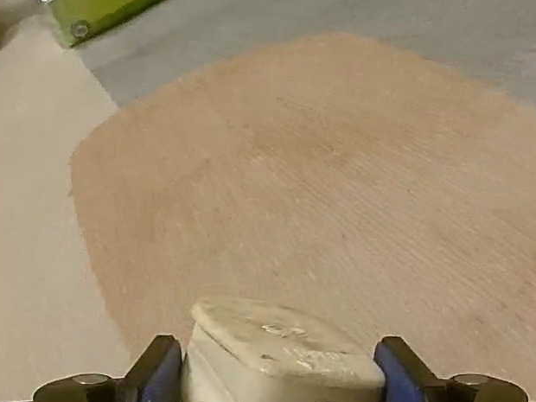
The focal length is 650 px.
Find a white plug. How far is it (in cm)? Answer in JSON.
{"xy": [277, 380], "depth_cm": 11.7}
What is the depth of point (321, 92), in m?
0.312
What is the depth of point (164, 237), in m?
0.267
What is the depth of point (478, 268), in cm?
21.1
